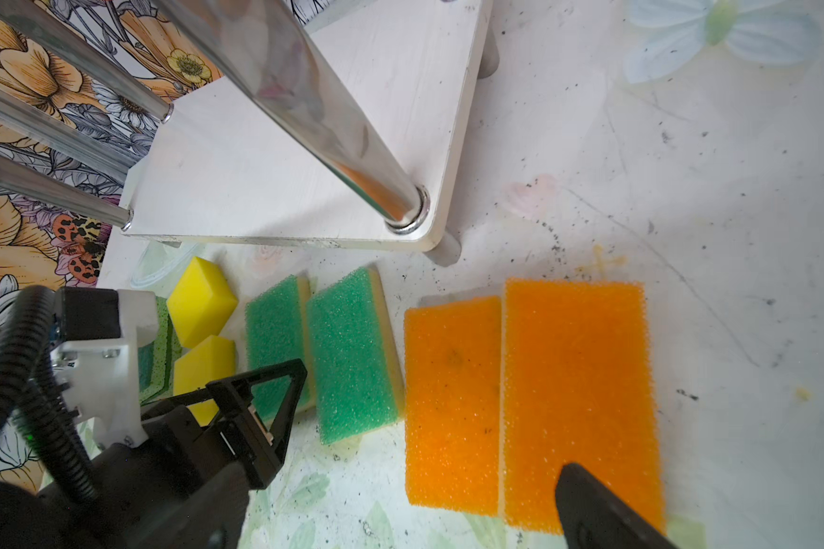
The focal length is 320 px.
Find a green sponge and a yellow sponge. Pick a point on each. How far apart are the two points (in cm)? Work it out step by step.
Green sponge: at (352, 343), depth ≈ 24.8 cm
Yellow sponge: at (201, 302), depth ≈ 35.6 cm
Difference in the image plane ≈ 18.9 cm
Depth difference = 35.6 - 24.8 = 10.8 cm
Total distance = √(difference in the image plane² + depth difference²) = √(18.9² + 10.8²) = 21.8 cm
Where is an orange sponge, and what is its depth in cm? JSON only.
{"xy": [576, 364], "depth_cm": 15.9}
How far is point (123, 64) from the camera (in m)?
0.551
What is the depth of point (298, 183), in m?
0.256
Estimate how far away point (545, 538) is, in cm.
17.1
